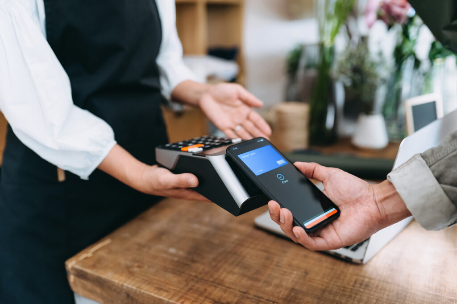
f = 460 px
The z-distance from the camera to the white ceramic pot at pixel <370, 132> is 51.0 inches.
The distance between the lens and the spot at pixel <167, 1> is 33.0 inches.
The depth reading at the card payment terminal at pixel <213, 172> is 22.8 inches.
